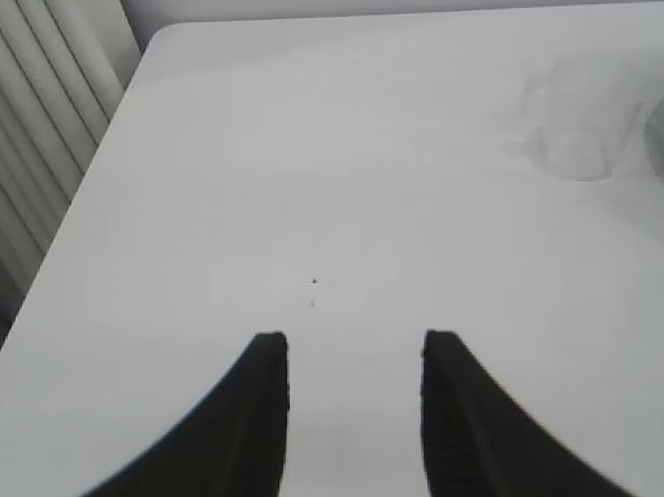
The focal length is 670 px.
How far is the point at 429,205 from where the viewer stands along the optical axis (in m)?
0.50

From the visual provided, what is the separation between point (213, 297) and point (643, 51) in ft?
1.47

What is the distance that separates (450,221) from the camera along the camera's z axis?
487 millimetres

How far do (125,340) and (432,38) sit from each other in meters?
0.41

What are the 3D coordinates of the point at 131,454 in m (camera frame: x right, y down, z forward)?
(-0.113, 0.117, 0.390)

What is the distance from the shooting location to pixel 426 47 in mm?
638

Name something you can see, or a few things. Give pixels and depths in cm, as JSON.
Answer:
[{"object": "table", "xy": [320, 168], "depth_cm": 53.8}]

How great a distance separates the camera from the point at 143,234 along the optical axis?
505 millimetres

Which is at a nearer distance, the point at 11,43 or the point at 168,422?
the point at 168,422

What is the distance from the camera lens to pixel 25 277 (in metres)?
0.81

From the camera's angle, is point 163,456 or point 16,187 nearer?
point 163,456

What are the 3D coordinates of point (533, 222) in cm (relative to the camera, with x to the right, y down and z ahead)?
(14.5, -1.9, 47.9)

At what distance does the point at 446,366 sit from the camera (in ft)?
0.34

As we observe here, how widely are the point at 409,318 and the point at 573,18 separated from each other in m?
0.40

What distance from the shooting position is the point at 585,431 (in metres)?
0.37

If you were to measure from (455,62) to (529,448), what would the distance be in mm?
578

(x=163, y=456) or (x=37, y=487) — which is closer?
(x=163, y=456)

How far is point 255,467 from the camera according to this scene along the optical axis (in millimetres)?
88
